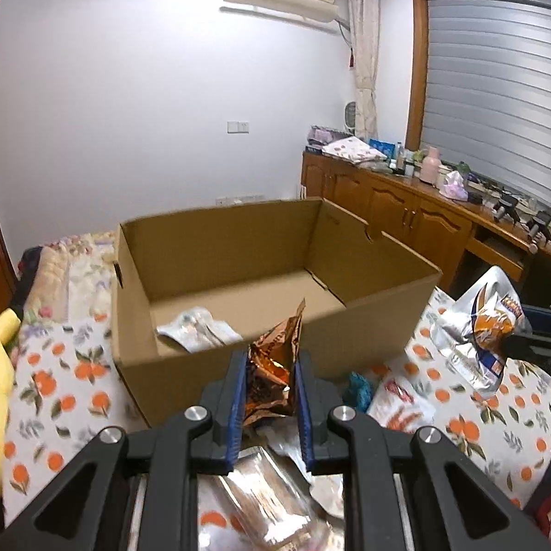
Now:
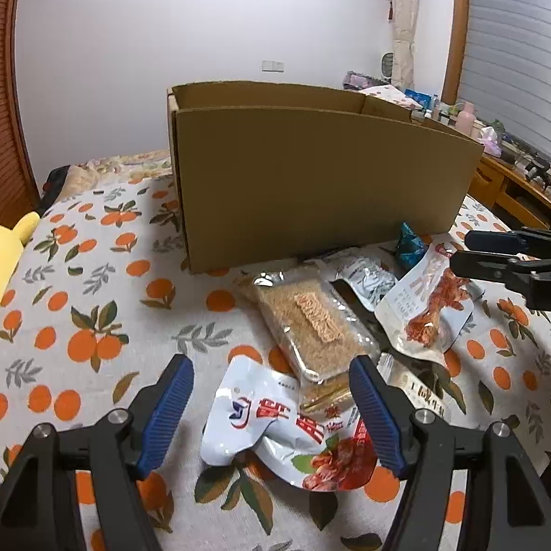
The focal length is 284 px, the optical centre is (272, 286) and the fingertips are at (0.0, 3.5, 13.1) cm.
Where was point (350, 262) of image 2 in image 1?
[295, 433]
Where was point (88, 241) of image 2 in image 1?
[67, 398]
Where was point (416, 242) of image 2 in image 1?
[363, 392]
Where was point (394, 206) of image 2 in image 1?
[344, 351]
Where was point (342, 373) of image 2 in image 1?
[286, 538]
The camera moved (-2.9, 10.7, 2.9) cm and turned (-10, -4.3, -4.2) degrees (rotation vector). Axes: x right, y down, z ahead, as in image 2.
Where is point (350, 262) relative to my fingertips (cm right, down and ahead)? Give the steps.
Same point in image 1: (295, 433)
Lens distortion: too large to triangulate
Depth by eye: about 20.8 cm
Right of the camera: about 5.9 cm
Down from the camera: about -1.8 cm
From the fingertips = (right, down, depth) - fingertips = (5.9, -1.8, 20.8) - (0.0, 3.5, 13.1) = (5.9, -5.3, 7.7) cm
Between the fingers? no
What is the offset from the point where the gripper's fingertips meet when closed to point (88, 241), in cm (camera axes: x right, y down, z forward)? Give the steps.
Same point in image 1: (67, 398)
Lens distortion: too large to triangulate
Depth by eye: about 23.6 cm
Right of the camera: about -18.3 cm
Down from the camera: about -4.4 cm
From the fingertips = (right, down, depth) - fingertips = (-18.3, -4.4, 23.6) - (0.0, 3.5, 13.1) = (-18.3, -7.9, 10.5) cm
Between the fingers? no
